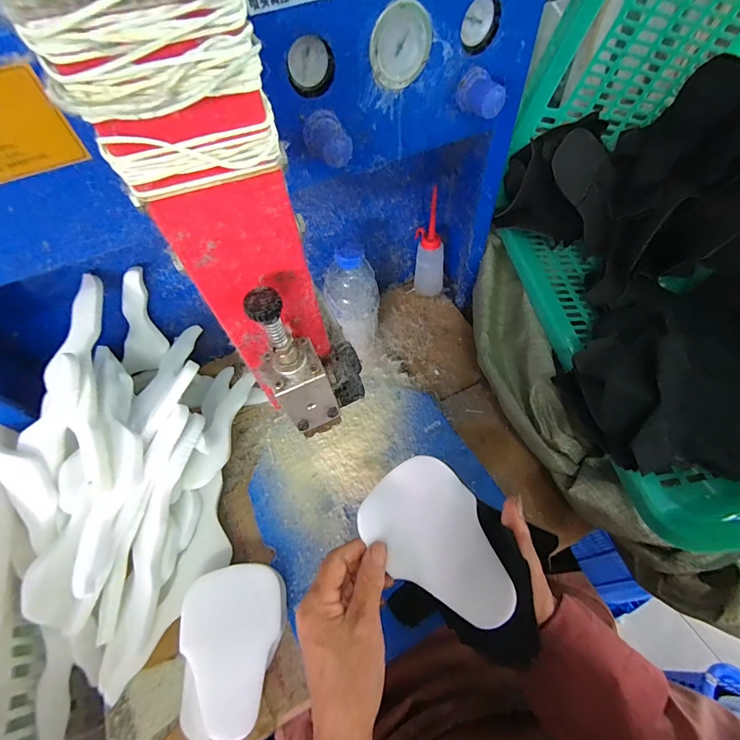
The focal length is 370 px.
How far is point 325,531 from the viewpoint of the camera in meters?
0.47

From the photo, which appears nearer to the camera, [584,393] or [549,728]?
[549,728]

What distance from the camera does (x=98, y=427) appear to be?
0.41 m

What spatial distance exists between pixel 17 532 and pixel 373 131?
583 millimetres

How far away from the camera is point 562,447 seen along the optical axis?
1.538ft

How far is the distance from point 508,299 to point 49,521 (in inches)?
25.70

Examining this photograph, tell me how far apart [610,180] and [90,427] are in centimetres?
74.0

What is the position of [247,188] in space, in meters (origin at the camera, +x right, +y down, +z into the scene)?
(-0.053, -0.079, 0.160)

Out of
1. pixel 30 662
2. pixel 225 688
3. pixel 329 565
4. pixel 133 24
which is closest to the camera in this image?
pixel 133 24

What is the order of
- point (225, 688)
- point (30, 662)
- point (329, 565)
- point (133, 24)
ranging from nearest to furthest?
1. point (133, 24)
2. point (329, 565)
3. point (225, 688)
4. point (30, 662)

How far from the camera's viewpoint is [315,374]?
0.23m

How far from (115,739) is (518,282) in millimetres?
736

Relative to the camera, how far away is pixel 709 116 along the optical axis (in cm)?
45.2

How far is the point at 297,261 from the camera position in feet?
0.66

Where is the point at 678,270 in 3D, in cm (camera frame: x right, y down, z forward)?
(43.4, -14.0, 52.0)

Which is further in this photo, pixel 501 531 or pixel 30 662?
pixel 30 662

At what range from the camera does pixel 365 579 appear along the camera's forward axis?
0.30 m

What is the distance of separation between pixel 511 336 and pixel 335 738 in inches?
18.42

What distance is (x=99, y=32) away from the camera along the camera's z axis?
107mm

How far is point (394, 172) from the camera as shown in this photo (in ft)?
1.73

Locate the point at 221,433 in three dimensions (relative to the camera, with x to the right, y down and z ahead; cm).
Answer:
(-19.8, 8.4, 49.1)

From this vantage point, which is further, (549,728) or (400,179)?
(400,179)

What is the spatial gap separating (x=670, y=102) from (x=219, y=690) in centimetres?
90.6
